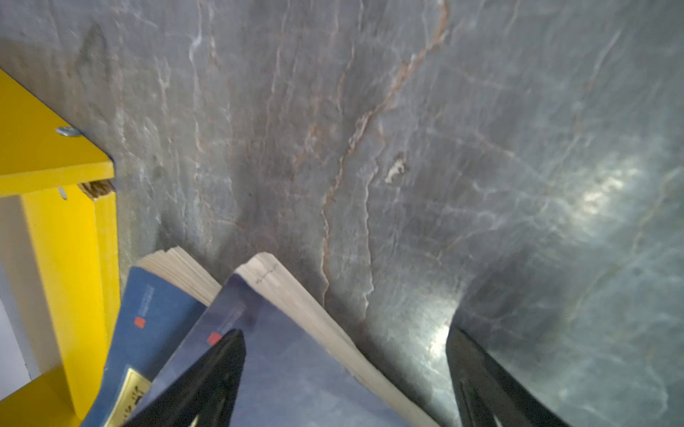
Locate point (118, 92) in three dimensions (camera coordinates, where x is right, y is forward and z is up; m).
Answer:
(-0.127, 0.134, 0.059)

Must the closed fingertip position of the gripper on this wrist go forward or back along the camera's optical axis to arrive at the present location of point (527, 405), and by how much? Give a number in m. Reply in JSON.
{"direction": "back", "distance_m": 0.034}

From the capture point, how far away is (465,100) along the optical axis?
7.2 centimetres

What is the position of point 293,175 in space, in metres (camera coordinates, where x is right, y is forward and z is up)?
(-0.022, 0.104, 0.012)

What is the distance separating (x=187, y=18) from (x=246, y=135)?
0.051m

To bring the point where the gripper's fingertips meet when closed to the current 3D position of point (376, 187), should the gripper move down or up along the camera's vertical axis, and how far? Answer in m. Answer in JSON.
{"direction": "up", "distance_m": 0.057}

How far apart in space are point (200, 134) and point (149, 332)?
0.112 m

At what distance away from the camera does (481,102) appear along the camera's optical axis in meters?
0.070

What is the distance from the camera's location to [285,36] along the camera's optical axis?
88mm

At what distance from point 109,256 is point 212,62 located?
0.177m

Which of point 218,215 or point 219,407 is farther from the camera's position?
point 218,215

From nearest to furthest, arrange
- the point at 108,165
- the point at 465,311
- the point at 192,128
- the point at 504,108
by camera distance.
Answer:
the point at 504,108 → the point at 465,311 → the point at 192,128 → the point at 108,165

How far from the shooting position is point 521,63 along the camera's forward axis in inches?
2.54

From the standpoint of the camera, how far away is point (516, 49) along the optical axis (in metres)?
0.064

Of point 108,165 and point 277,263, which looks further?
point 108,165

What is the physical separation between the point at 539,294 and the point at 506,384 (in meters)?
0.030

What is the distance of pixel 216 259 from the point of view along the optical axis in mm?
142

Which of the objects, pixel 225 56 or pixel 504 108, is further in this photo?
pixel 225 56

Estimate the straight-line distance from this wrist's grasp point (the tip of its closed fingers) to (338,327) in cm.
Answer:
2.5

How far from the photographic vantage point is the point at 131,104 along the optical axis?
0.132m

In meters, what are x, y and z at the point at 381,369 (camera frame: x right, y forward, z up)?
(0.017, 0.117, -0.074)

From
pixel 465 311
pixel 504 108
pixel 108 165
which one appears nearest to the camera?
pixel 504 108

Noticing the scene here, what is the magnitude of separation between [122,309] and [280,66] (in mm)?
156

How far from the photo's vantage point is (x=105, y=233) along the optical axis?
0.173 m

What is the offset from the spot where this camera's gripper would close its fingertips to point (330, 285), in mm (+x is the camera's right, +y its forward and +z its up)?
(-6, 19, 15)

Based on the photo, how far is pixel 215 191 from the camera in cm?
12.6

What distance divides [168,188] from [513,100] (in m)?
0.169
